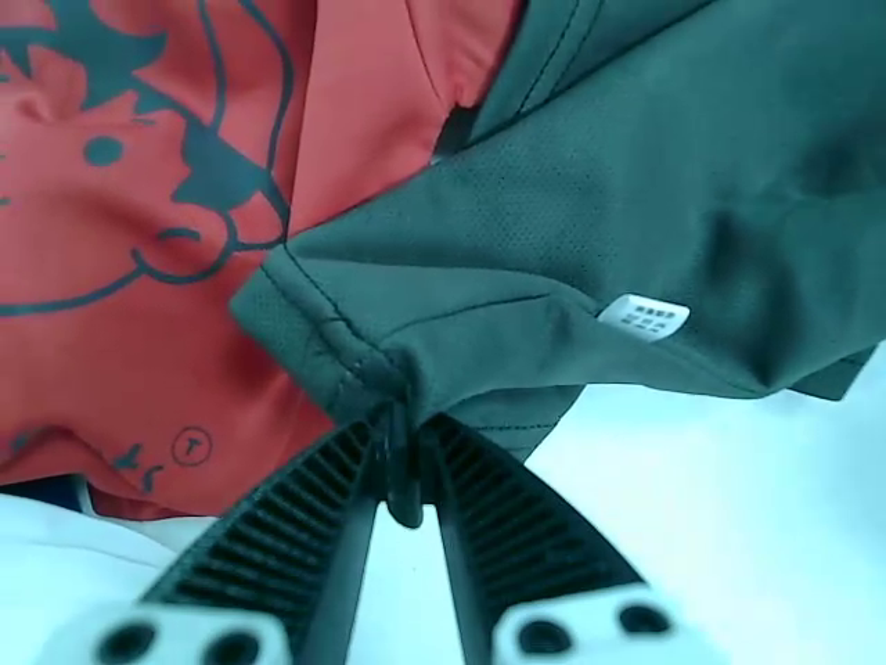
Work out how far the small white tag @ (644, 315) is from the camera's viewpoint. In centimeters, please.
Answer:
about 16.0 centimeters
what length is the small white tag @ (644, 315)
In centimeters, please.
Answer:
about 2.2 centimeters
